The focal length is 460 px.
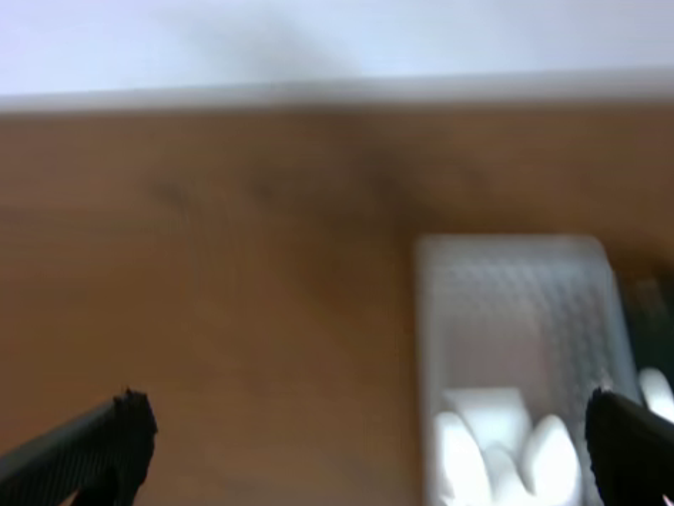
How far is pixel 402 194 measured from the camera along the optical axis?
0.432 m

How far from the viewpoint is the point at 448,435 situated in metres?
0.346

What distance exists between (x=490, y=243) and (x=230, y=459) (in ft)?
0.918

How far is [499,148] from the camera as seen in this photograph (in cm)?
45.2

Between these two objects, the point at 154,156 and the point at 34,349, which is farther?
the point at 154,156

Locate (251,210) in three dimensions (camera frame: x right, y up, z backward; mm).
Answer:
(-77, 39, -425)

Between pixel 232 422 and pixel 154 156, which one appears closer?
pixel 232 422

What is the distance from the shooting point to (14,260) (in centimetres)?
40.8

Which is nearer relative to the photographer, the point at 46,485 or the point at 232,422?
the point at 46,485

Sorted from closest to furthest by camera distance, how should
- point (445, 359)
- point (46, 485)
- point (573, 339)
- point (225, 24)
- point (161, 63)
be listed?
point (46, 485) < point (573, 339) < point (445, 359) < point (225, 24) < point (161, 63)

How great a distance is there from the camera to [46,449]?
2.75 inches

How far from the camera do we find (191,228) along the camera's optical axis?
1.373 ft

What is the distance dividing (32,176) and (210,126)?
0.547 feet

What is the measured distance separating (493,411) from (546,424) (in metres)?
0.041

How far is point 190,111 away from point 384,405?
0.335 m

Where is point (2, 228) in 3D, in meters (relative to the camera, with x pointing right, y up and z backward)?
(-0.292, 0.021, -0.420)

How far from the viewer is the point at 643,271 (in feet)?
1.317

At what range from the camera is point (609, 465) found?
0.084m

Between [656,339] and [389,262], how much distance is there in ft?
0.729

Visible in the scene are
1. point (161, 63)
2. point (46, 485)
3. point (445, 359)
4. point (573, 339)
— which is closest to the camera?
point (46, 485)

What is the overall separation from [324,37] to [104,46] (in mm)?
190

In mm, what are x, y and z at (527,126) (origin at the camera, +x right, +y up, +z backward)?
(196, 130, -464)

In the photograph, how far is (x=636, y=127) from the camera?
18.25 inches
